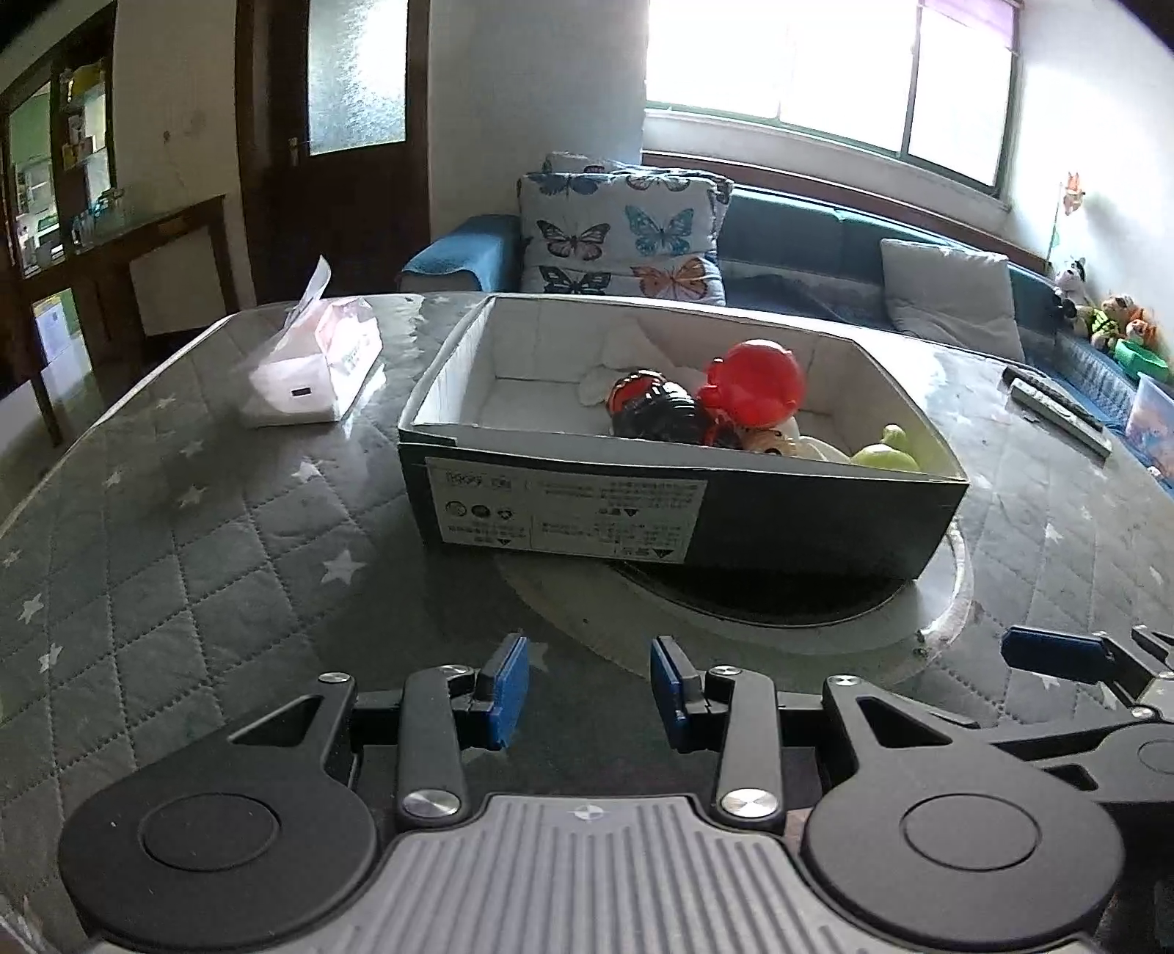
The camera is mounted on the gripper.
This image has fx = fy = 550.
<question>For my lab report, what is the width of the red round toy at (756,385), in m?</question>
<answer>About 0.052 meters.</answer>
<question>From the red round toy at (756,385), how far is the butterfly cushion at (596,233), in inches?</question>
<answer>About 55.5 inches.</answer>
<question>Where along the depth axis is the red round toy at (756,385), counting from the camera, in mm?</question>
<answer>About 267 millimeters.</answer>
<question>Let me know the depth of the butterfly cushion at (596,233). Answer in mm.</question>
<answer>About 1451 millimeters.</answer>
